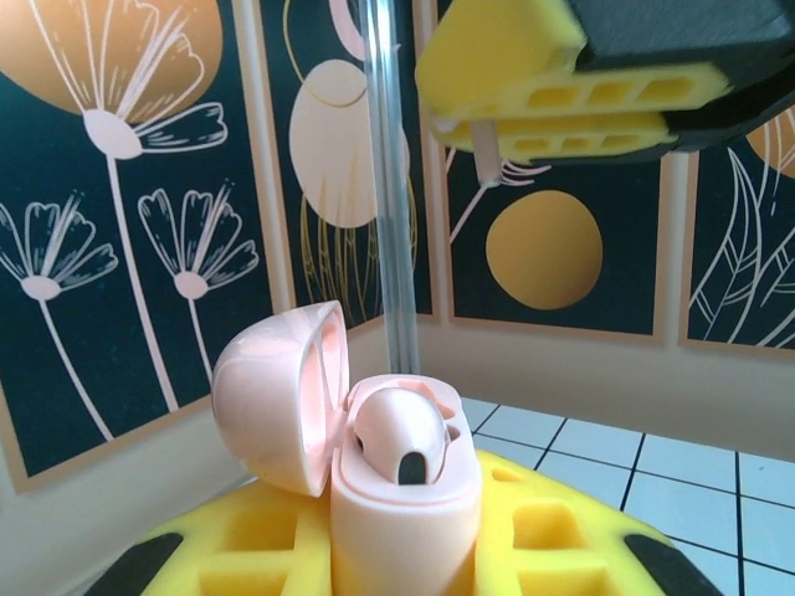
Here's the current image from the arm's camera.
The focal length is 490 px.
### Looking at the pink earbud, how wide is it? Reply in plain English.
That'd be about 1.3 cm.

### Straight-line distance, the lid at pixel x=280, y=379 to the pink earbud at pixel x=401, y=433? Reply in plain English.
Around 1.7 cm.

